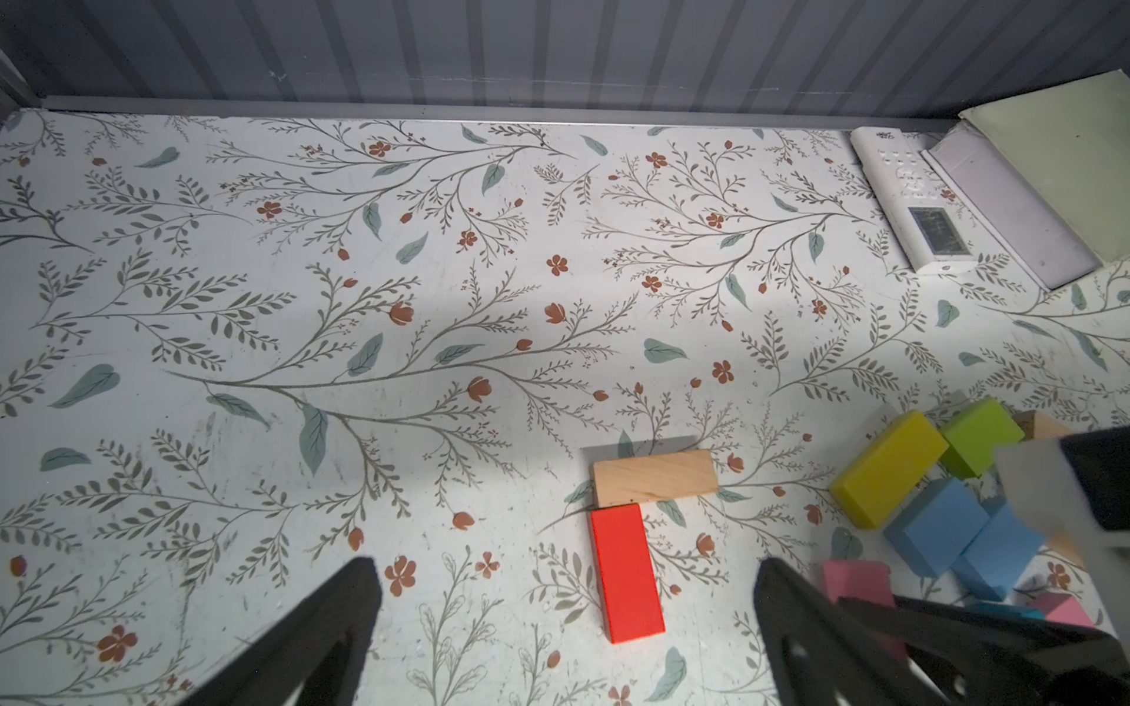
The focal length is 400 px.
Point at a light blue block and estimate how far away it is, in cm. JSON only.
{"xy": [943, 518], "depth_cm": 25.0}
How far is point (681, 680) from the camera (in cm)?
20.8
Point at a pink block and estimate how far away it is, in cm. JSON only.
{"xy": [853, 579], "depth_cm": 21.4}
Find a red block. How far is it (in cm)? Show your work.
Pixel: (633, 613)
Edge pixels: (600, 578), (652, 568)
Size in the image = sqrt((652 - 600)^2 + (578 - 568)^2) = 53 px
True size: about 2.9 cm
Distance = focal length * true size / size in the image = 400 * 2.9 / 53 = 21.9 cm
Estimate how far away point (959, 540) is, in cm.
24.5
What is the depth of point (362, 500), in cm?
22.4
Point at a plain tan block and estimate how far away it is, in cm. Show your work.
Pixel: (668, 476)
Edge pixels: (594, 485), (714, 471)
Size in the image = sqrt((714 - 594)^2 + (485 - 471)^2) = 121 px
True size: about 7.5 cm
Distance = focal length * true size / size in the image = 400 * 7.5 / 121 = 24.8 cm
